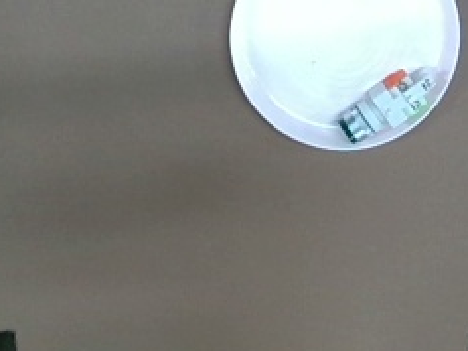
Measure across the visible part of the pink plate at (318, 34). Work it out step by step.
True span ≈ 18.5 cm
Opposite edges: (230, 36), (459, 36)
Apparent span = 459 − 230 = 229 px
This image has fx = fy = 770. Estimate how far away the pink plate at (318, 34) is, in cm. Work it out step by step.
Depth = focal length × true span ÷ apparent span = 770 × 18.5 ÷ 229 = 62.2 cm
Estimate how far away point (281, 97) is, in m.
0.636
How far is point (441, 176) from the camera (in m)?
0.649
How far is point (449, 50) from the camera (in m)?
0.621
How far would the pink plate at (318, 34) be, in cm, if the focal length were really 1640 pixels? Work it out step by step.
Depth = focal length × true span ÷ apparent span = 1640 × 18.5 ÷ 229 = 132.5 cm
